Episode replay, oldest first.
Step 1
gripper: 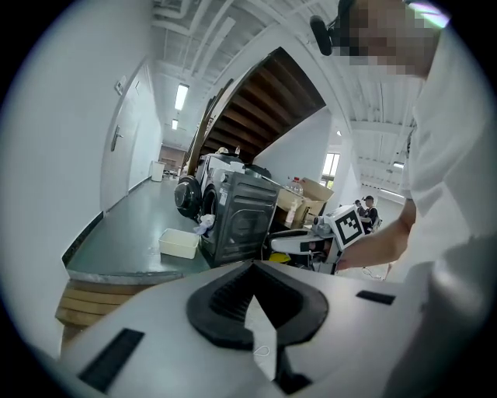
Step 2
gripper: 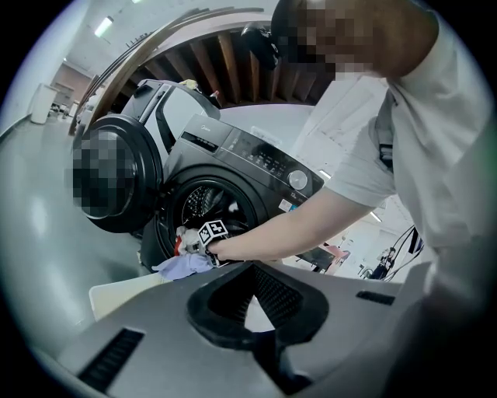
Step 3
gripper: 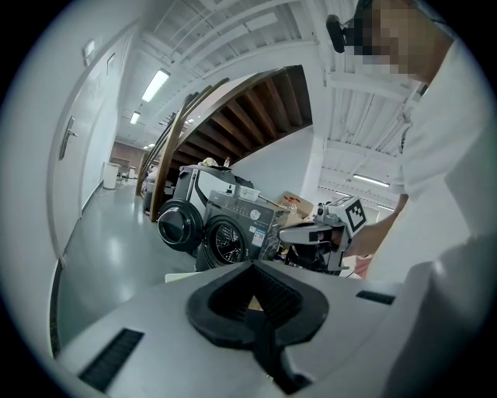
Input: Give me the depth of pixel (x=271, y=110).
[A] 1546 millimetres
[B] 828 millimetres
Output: A
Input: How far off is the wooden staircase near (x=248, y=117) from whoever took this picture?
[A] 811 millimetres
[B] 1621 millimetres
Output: B
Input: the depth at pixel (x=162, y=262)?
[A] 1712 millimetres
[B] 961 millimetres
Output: B
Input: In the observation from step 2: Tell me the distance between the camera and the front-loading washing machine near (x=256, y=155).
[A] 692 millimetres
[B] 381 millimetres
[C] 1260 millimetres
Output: B
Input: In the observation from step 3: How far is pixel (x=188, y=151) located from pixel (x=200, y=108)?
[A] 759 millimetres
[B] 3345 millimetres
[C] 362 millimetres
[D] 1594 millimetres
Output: A
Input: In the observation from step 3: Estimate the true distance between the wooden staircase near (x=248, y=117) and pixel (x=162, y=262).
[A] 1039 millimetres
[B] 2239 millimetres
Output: B
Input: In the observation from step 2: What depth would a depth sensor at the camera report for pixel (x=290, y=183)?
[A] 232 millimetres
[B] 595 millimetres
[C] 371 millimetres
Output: C
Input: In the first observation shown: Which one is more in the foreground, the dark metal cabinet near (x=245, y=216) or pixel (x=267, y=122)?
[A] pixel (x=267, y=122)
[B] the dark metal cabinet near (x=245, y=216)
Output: B
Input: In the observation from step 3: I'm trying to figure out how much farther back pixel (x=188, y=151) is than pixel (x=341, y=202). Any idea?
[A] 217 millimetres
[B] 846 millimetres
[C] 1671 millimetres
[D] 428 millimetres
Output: C
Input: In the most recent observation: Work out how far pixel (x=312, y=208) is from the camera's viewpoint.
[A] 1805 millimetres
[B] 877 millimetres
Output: A
